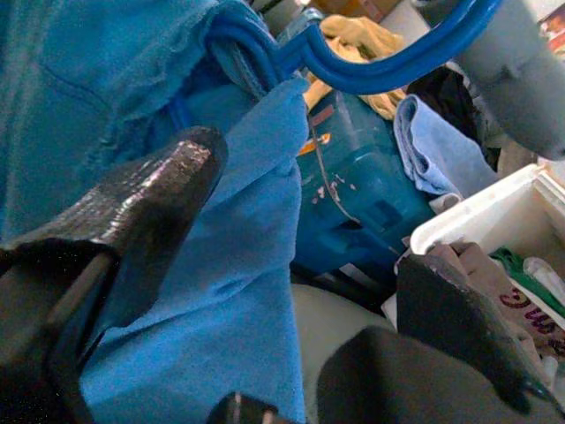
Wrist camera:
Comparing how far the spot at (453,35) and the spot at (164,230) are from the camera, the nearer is the spot at (164,230).
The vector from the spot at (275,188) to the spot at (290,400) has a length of 6.6 cm.
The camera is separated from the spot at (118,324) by 6.4 cm.
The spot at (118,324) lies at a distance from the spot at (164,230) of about 1.9 cm.
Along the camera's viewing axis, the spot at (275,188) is 12.1 cm out.
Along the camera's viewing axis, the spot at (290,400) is 10.6 cm out.
